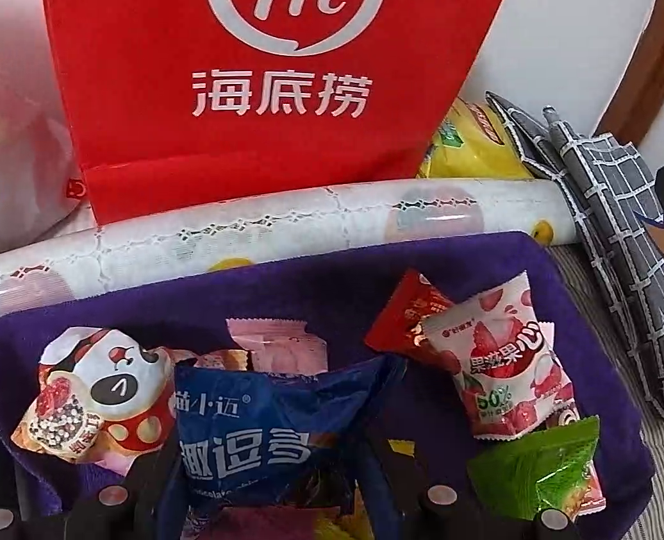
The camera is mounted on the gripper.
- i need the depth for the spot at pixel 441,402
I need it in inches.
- 7.6 inches.
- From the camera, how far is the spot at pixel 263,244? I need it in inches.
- 7.4 inches.
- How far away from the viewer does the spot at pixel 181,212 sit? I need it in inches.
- 7.2 inches.
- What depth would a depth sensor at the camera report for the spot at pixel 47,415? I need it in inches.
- 3.9 inches.
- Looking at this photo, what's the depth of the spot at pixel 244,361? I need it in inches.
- 5.7 inches.
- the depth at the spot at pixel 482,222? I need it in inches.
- 9.8 inches.
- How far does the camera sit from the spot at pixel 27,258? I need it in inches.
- 5.7 inches.
